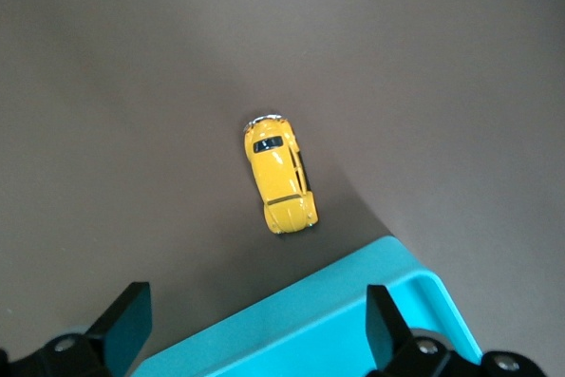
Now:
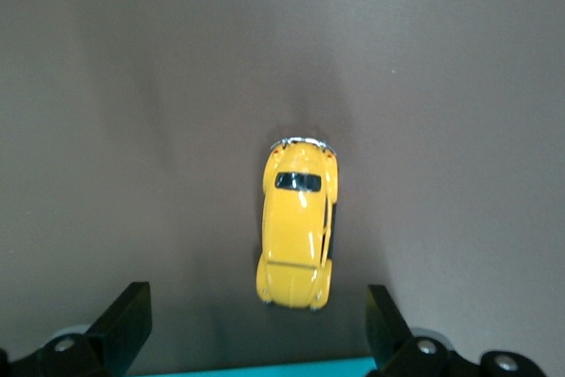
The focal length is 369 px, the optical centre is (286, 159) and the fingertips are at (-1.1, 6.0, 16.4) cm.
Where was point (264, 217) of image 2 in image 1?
[255, 176]
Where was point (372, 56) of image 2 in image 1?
[286, 48]
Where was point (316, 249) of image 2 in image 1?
[295, 183]
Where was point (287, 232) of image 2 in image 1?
[272, 178]
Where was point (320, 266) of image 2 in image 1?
[302, 193]
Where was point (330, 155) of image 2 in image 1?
[283, 121]
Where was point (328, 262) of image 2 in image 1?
[308, 192]
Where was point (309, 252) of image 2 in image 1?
[290, 186]
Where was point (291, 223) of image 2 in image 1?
[272, 171]
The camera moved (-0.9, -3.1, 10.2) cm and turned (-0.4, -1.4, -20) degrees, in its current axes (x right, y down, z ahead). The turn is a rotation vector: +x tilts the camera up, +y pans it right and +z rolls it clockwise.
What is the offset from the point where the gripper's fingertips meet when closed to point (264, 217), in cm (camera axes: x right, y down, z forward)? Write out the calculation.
Same point in image 1: (255, 176)
Lens distortion: small
Corrected for the turn = (255, 176) rotated by (0.4, 1.4, 20) degrees = (260, 163)
Shift in y = 163 - 217 = -54 px
Pixels from centre = 163 - 159 = 4 px
Depth = (focal length × move down - pixels from centre × move ahead) / shift = (369 × (-3.1) - 4 × 10.2) / (-54) = (-1143.9 - 40.8) / (-54) = -1184.7 / (-54) = 21.9 cm
Right of the camera = (x - centre x) × depth / focal length = (264 - 286) × 21.9 / 369 = -1.3 cm
Down from the camera = (y - centre y) × depth / focal length = (217 - 159) × 21.9 / 369 = 3.4 cm
Offset = (right, down, depth) - fingertips = (-1.3, 3.4, 21.9) - (-1.1, 6.0, 16.4) = (-0.2, -2.6, 5.5) cm
Would closing now pinch that exact spot? no
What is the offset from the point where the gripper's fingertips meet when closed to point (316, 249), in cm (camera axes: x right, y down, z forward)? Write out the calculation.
Same point in image 1: (295, 183)
Lens distortion: small
Corrected for the turn = (295, 183) rotated by (0.4, 1.4, 20) degrees = (296, 184)
Shift in y = 184 - 249 = -65 px
Pixels from centre = 184 - 159 = 25 px
Depth = (focal length × move down - pixels from centre × move ahead) / shift = (369 × (-3.1) - 25 × 10.2) / (-65) = (-1143.9 - 255) / (-65) = -1398.9 / (-65) = 21.5 cm
Right of the camera = (x - centre x) × depth / focal length = (316 - 286) × 21.5 / 369 = 1.7 cm
Down from the camera = (y - centre y) × depth / focal length = (249 - 159) × 21.5 / 369 = 5.2 cm
Offset = (right, down, depth) - fingertips = (1.7, 5.2, 21.5) - (-1.1, 6.0, 16.4) = (2.8, -0.8, 5.1) cm
Would closing now pinch that exact spot? no
